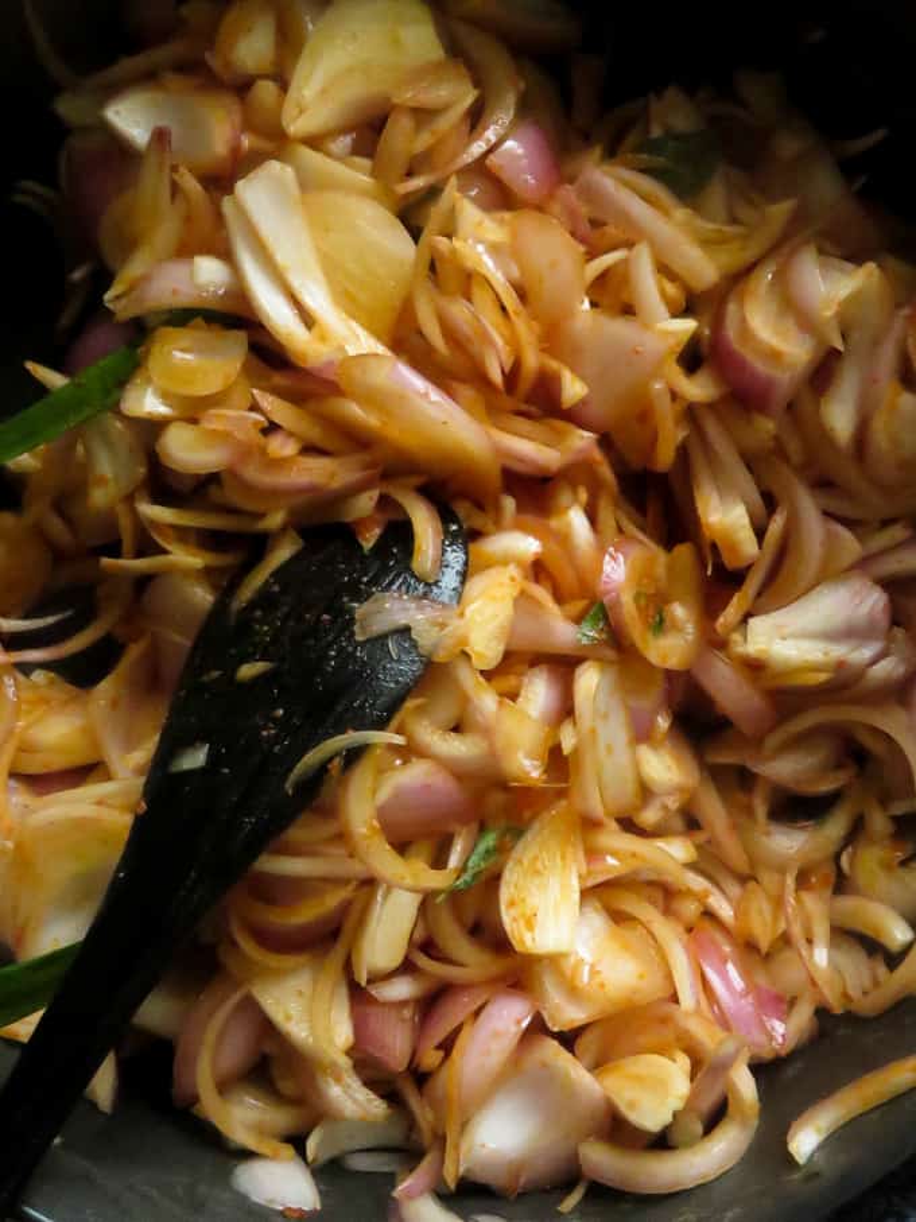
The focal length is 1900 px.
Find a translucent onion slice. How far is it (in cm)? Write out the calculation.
Pixel: (297, 251)
Edge pixels: (253, 170), (353, 352)
Size in the image = √((353 - 253)² + (352 - 170)²) = 208 px
Actual size ≈ 4.9 cm
Distance = focal length × actual size / size in the image = 1900 × 4.9 / 208 = 44.8 cm
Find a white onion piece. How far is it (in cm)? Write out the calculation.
Pixel: (858, 357)
Edge pixels: (838, 445), (878, 268)
Size in the image = √((878 - 838)² + (445 - 268)²) = 181 px
Actual size ≈ 4.4 cm
Distance = focal length × actual size / size in the image = 1900 × 4.4 / 181 = 46.2 cm
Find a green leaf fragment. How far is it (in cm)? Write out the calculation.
Pixel: (682, 159)
Edge pixels: (635, 151), (720, 161)
Size in the image = √((720 - 635)² + (161 - 151)²) = 86 px
Actual size ≈ 2.1 cm
Distance = focal length × actual size / size in the image = 1900 × 2.1 / 86 = 46.4 cm
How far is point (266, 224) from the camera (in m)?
0.45
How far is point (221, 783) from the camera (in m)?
0.44
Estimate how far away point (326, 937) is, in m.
0.47
